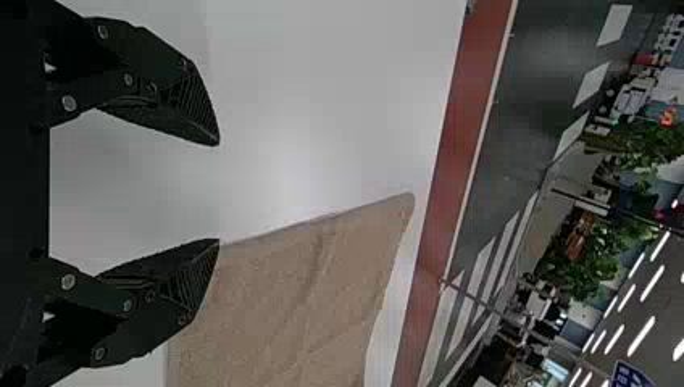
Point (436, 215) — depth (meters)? 2.87
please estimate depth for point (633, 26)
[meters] 7.05
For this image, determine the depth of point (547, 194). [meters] 6.49
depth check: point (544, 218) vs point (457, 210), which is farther point (544, 218)
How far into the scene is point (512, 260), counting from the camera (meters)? 6.65
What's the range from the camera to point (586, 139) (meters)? 7.38
